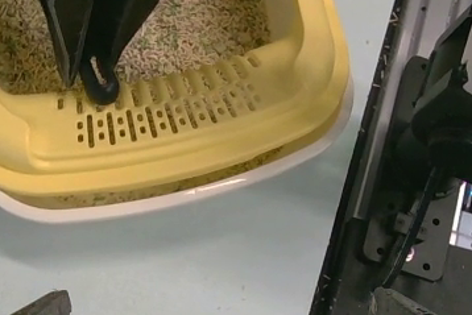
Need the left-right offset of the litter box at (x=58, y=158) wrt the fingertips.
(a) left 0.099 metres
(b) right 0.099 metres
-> (a) left 0.099 metres
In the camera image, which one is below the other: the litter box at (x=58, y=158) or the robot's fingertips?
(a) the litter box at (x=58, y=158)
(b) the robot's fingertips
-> (b) the robot's fingertips
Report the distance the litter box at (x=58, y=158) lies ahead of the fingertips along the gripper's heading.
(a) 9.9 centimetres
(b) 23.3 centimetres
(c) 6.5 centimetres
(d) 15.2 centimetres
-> (d) 15.2 centimetres
